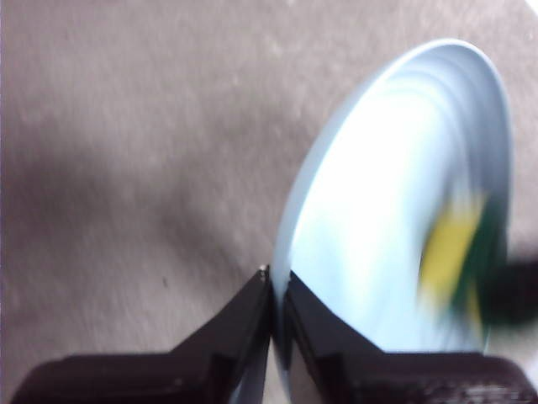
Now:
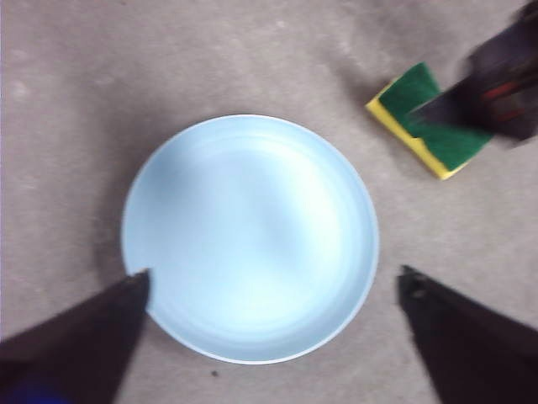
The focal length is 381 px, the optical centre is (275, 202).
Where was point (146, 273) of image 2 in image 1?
on the gripper
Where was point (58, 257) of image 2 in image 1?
out of view
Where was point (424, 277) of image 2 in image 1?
on the gripper
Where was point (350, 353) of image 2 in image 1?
out of view
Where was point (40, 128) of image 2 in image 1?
out of view
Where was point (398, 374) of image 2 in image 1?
out of view
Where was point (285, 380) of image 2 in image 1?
out of view
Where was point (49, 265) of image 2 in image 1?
out of view
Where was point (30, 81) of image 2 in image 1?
out of view
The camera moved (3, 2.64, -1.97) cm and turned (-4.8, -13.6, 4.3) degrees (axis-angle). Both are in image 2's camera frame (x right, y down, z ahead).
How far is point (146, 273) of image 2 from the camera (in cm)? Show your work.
In image 1: it moves with the camera, so can't triangulate
Estimated depth ≈ 12.4 cm
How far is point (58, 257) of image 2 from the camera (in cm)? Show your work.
In image 1: out of view, so can't triangulate
Estimated depth ≈ 30.1 cm
